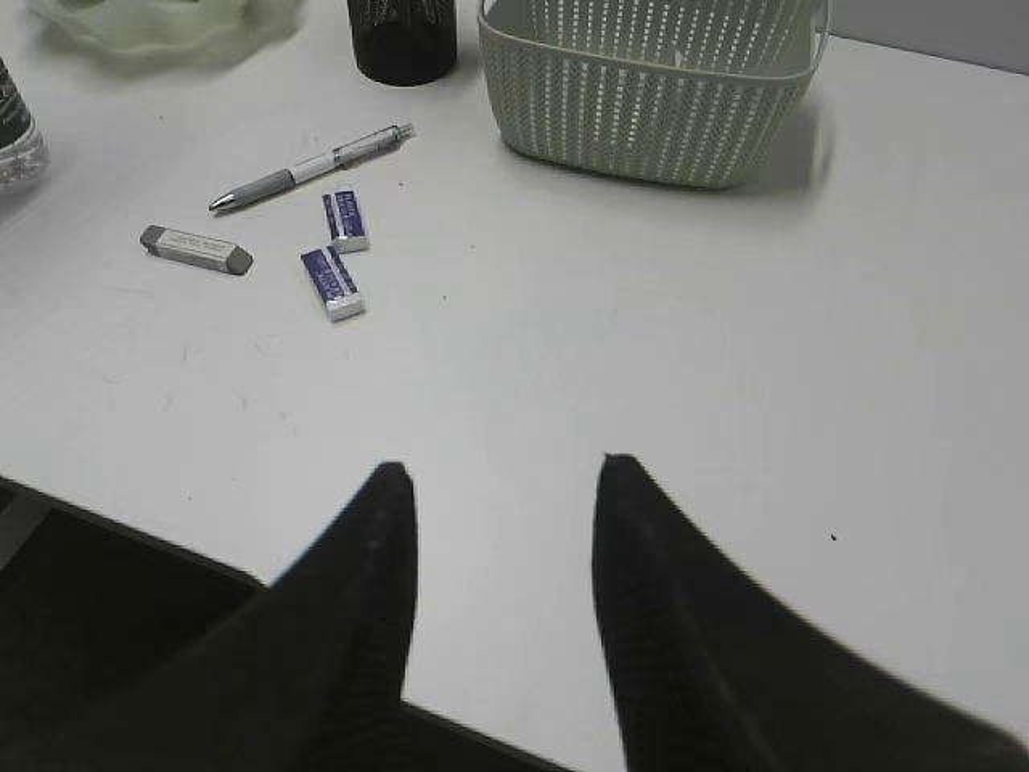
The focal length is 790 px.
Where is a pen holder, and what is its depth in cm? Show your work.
Pixel: (405, 39)
Endpoints: (354, 42), (455, 42)
Span in the image = 455 - 354 = 101 px
Real span ≈ 7.3 cm
Distance from the camera = focal length * real span / span in the image = 790 * 7.3 / 101 = 57.1 cm
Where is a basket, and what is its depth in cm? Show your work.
Pixel: (672, 92)
Endpoints: (489, 94), (803, 94)
Span in the image = 803 - 489 = 314 px
Real span ≈ 18.8 cm
Distance from the camera = focal length * real span / span in the image = 790 * 18.8 / 314 = 47.3 cm
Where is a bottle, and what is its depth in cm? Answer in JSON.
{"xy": [23, 148], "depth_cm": 49.0}
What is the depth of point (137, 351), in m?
0.42
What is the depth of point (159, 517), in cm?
36.5
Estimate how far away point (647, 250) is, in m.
0.48
